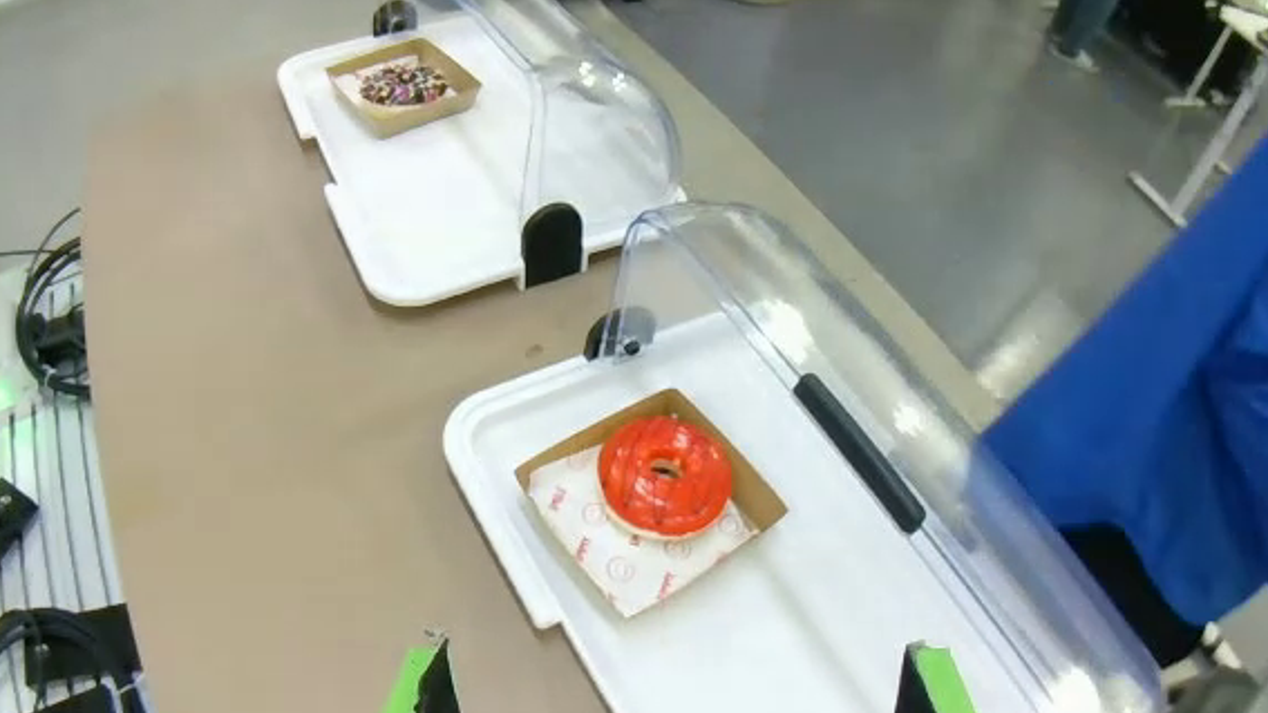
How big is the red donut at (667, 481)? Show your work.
Actual size ≈ 8.8 cm
Edges: (600, 477), (730, 477)
Size in pixels = 730 − 600 = 130 px
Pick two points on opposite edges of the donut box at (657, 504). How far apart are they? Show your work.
Actual size ≈ 12.8 cm
Edges: (602, 421), (704, 574)
Size in pixels = √((704 − 602)² + (574 − 421)²) = 184 px
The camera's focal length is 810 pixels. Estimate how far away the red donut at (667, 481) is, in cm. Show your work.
Distance = focal length × actual size / size in pixels = 810 × 8.8 / 130 = 54.8 cm
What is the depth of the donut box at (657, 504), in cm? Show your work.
Distance = focal length × actual size / size in pixels = 810 × 12.8 / 184 = 56.3 cm
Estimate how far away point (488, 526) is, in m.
0.514
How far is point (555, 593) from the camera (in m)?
0.501
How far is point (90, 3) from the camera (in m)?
2.536
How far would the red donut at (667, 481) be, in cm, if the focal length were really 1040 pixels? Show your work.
Distance = focal length × actual size / size in pixels = 1040 × 8.8 / 130 = 70.4 cm
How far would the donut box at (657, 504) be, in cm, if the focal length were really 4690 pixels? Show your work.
Distance = focal length × actual size / size in pixels = 4690 × 12.8 / 184 = 326.3 cm
